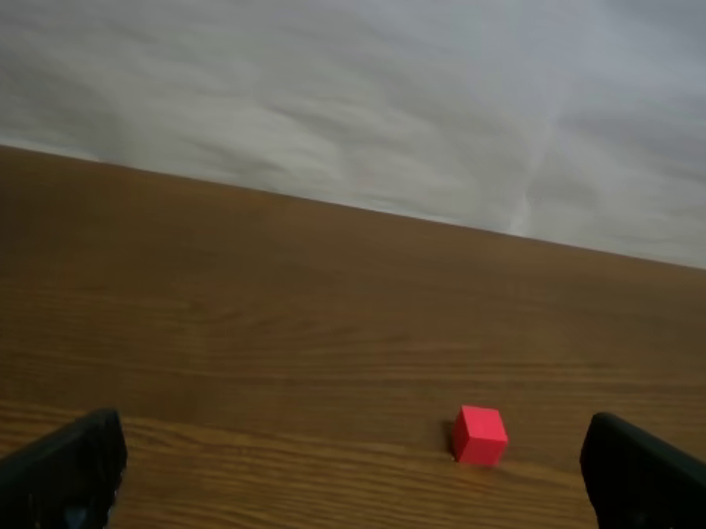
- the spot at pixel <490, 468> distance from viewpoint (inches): 12.5
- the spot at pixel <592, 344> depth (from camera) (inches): 18.7
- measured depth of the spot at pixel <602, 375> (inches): 17.1
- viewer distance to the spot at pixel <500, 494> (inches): 11.8
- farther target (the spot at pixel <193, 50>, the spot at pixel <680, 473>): spot at pixel <193, 50>
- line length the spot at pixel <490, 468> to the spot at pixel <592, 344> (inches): 8.7
